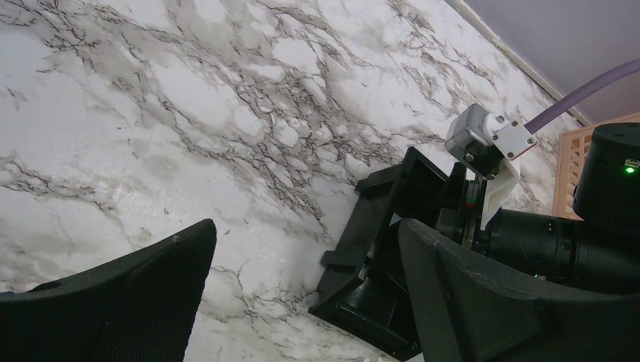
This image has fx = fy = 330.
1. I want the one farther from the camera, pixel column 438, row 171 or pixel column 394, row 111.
Pixel column 394, row 111
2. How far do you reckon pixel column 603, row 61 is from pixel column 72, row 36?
About 766mm
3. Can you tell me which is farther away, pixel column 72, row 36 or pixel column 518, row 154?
Pixel column 72, row 36
